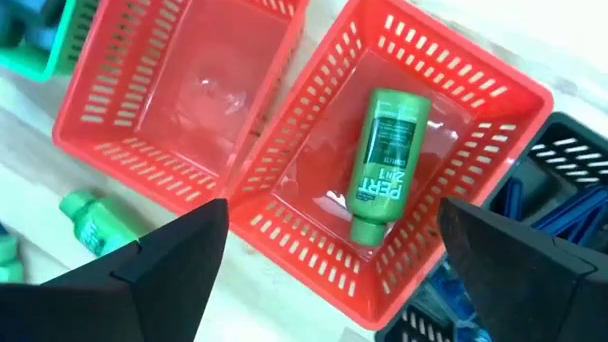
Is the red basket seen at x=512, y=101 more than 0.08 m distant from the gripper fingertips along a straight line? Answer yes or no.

Yes.

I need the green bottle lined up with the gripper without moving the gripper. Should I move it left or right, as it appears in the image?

Left.

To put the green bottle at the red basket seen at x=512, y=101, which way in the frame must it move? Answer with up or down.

Up.

